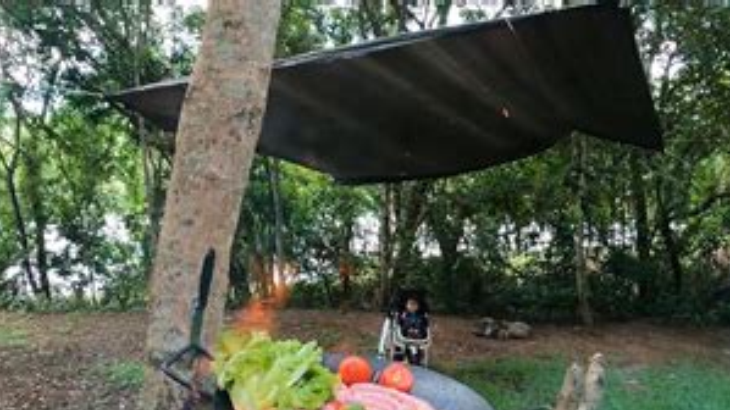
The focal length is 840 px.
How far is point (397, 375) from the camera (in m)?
2.600
